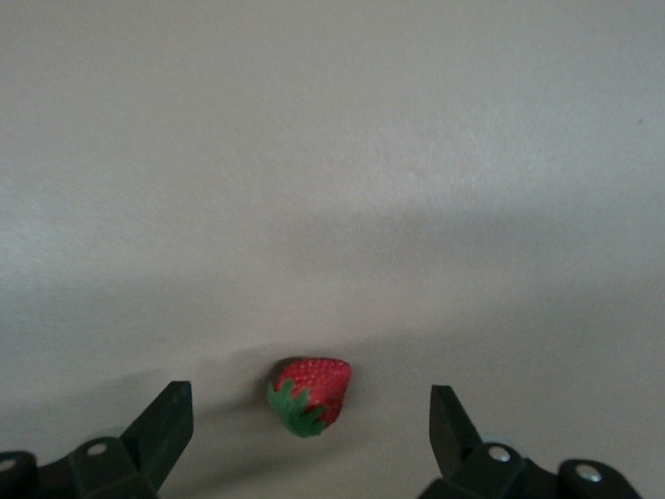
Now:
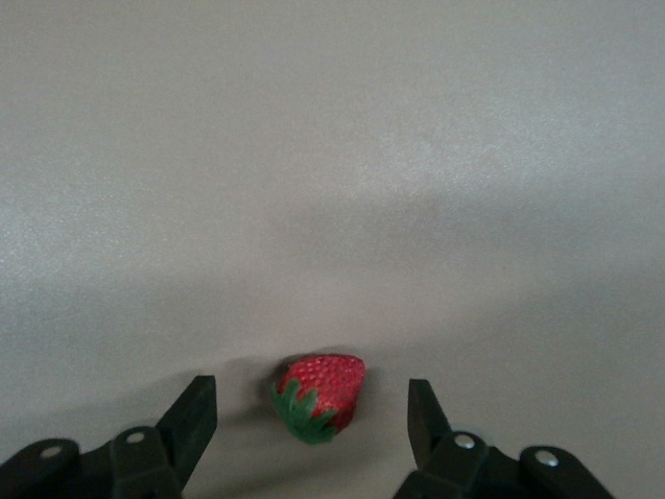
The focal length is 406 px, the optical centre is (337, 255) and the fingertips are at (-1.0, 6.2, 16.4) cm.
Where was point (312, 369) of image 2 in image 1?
[305, 370]
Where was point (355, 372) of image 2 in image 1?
[342, 374]
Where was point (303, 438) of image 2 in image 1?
[295, 431]
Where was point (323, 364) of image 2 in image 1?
[314, 367]
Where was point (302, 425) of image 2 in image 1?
[295, 419]
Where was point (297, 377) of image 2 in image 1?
[291, 377]
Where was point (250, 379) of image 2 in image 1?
[243, 374]
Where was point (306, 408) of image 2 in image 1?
[299, 404]
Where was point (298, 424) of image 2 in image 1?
[291, 418]
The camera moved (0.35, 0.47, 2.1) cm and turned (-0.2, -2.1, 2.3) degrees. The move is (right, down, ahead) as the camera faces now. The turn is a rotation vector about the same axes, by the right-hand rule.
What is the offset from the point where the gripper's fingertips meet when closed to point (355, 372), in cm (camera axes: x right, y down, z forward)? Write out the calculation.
Match in image 1: (342, 374)
Lens distortion: small
With the camera's turn undone = (342, 374) rotated by (0.2, 2.1, -2.3) degrees = (362, 372)
Parallax in x = 362 − 355 = 7 px, too small to triangulate
Estimated depth ≈ 16.0 cm
Right of the camera = (x − centre x) × depth / focal length = (355 − 337) × 16.0 / 406 = 0.7 cm
Down from the camera = (y − centre y) × depth / focal length = (372 − 255) × 16.0 / 406 = 4.6 cm
Offset = (right, down, depth) − fingertips = (0.7, 4.6, 16.0) − (-1.0, 6.2, 16.4) = (1.7, -1.6, -0.4) cm
Would the fingertips close on that exact spot? maybe
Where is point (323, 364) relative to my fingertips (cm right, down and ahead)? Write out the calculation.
Match in image 1: (314, 367)
Lens distortion: small
With the camera's turn undone = (314, 367) rotated by (0.2, 2.1, -2.3) degrees = (333, 366)
Parallax in x = 333 − 323 = 10 px
Pixels from centre = 333 − 337 = -4 px
Depth = (focal length × move right − pixels from centre × move ahead) / parallax = (406 × 0.35 − (-4) × 2.1) / 10 = (142.1 − (-8.4)) / 10 = 150.5 / 10 = 15.1 cm
Right of the camera = (x − centre x) × depth / focal length = (323 − 337) × 15.1 / 406 = -0.5 cm
Down from the camera = (y − centre y) × depth / focal length = (364 − 255) × 15.1 / 406 = 4.1 cm
Offset = (right, down, depth) − fingertips = (-0.5, 4.1, 15.1) − (-1.0, 6.2, 16.4) = (0.5, -2.1, -1.3) cm
Would the fingertips close on that exact spot? no
